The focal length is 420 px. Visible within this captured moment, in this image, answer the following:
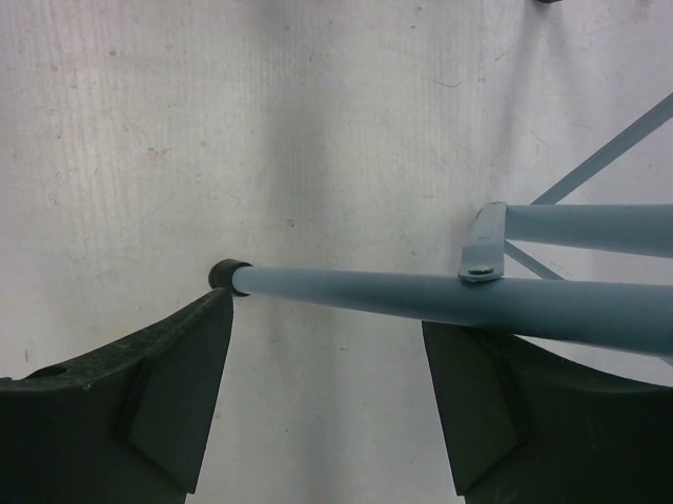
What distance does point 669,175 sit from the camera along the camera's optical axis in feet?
0.980

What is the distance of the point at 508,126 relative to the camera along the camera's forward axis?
0.859ft

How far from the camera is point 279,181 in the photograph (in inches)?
9.03

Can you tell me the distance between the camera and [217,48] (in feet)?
0.705

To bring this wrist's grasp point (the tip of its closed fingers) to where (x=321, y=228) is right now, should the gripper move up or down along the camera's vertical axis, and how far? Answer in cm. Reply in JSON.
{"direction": "up", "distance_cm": 3.1}

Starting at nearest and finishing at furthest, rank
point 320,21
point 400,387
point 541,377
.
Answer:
point 541,377 → point 320,21 → point 400,387

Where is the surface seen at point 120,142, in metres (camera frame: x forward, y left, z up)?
(0.208, 0.108, 0.055)

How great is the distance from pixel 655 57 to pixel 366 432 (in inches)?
12.69

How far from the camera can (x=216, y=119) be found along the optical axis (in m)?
0.218

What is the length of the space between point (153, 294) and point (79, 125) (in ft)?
0.301

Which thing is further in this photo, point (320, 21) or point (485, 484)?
point (320, 21)

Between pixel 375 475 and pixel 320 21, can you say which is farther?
pixel 375 475

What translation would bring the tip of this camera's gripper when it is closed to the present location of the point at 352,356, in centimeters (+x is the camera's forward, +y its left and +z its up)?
(10.1, -1.4, -4.5)

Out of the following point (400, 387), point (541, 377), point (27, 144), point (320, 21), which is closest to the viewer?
point (541, 377)

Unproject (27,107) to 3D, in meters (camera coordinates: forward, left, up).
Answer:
(0.197, 0.147, 0.069)

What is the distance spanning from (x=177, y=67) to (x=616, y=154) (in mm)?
289

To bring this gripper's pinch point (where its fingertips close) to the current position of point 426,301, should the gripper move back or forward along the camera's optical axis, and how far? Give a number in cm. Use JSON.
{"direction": "back", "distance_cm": 3.6}

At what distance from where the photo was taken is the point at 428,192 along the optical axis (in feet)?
0.829

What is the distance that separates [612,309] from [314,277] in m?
0.096

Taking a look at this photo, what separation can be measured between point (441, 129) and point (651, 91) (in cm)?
16.6

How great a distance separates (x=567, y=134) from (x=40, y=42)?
0.306m

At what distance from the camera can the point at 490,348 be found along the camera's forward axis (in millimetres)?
91

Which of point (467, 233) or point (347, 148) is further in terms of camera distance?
point (467, 233)

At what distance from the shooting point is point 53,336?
0.685ft

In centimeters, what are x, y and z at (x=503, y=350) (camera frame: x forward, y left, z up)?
(9.1, -3.7, -2.2)

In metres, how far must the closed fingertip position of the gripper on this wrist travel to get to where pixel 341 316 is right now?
0.099

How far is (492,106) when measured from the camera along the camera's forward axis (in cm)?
25.8
